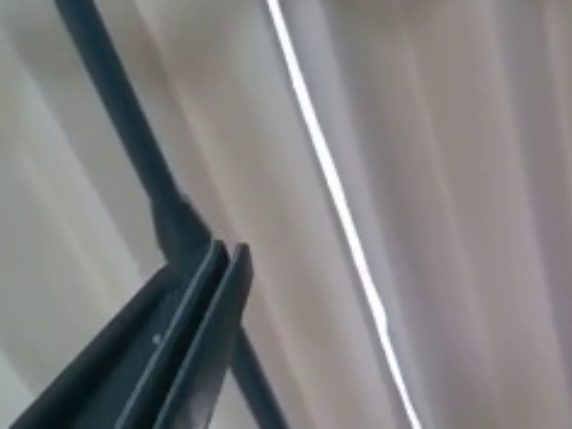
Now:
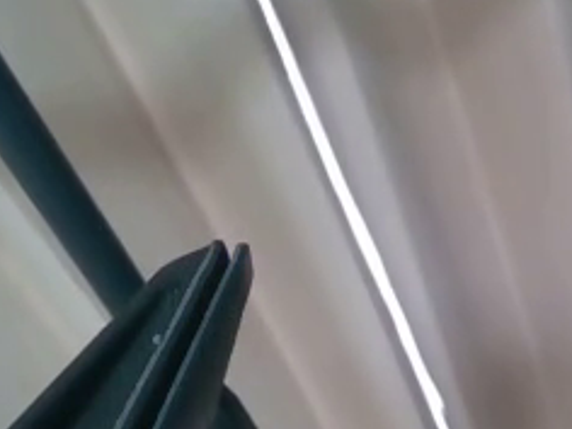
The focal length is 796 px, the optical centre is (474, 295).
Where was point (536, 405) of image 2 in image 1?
[468, 333]
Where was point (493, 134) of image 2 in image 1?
[436, 84]
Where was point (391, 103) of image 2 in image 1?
[354, 50]
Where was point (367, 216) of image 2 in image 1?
[329, 146]
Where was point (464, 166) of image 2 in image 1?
[412, 109]
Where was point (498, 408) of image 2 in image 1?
[434, 331]
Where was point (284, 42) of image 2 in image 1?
out of view
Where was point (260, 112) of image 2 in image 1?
[247, 48]
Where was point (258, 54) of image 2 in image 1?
out of view
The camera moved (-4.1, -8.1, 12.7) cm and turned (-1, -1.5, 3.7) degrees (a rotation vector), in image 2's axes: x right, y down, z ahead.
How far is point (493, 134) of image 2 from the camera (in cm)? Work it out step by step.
In image 1: (436, 84)
Lens distortion: small
Corrected for the turn = (436, 84) rotated by (1, 1.5, -3.7) degrees = (443, 72)
Parallax in y = 72 - 134 = -62 px
Pixels from centre = 72 - 295 = -223 px
Depth = (focal length · move down - pixels from centre · move ahead) / parallax = (796 · (-8.1) - (-223) · 12.7) / (-62) = (-6447.6 - (-2832.1)) / (-62) = -3615.5 / (-62) = 58.3 cm
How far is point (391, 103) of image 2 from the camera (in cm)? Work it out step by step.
In image 1: (354, 50)
Lens distortion: small
Corrected for the turn = (354, 50) rotated by (1, 1.5, -3.7) degrees = (359, 43)
Parallax in y = 43 - 103 = -60 px
Pixels from centre = 43 - 295 = -252 px
Depth = (focal length · move down - pixels from centre · move ahead) / parallax = (796 · (-8.1) - (-252) · 12.7) / (-60) = (-6447.6 - (-3200.4)) / (-60) = -3247.2 / (-60) = 54.1 cm
